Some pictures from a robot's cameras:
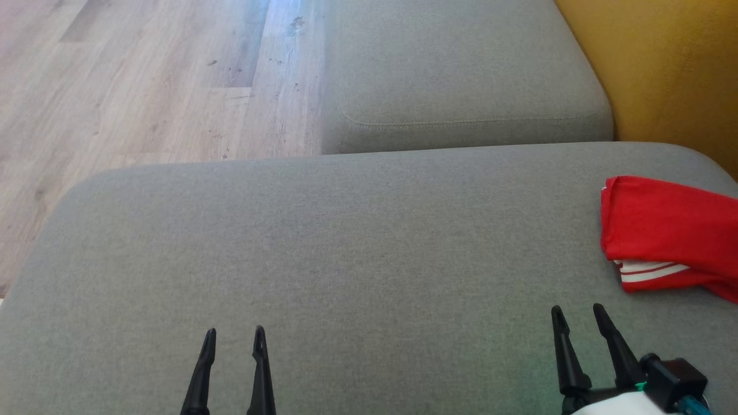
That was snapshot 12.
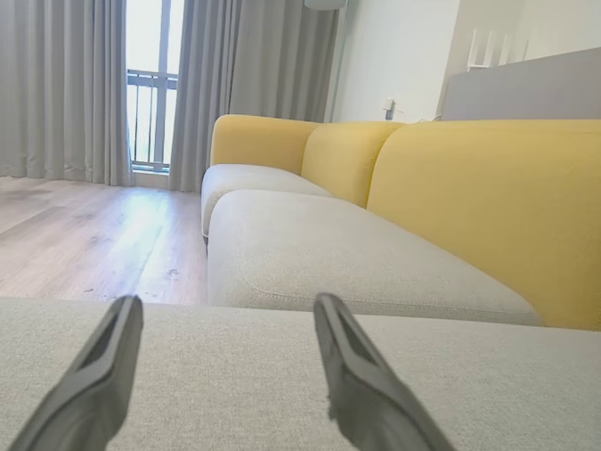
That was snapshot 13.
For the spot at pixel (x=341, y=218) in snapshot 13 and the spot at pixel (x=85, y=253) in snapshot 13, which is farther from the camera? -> The spot at pixel (x=85, y=253) in snapshot 13.
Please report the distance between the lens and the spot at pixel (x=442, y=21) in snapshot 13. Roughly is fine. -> 2.1 meters.
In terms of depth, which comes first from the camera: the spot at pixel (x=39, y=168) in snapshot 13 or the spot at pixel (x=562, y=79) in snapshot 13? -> The spot at pixel (x=562, y=79) in snapshot 13.
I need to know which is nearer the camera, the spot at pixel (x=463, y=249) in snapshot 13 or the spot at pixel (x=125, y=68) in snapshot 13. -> The spot at pixel (x=463, y=249) in snapshot 13.
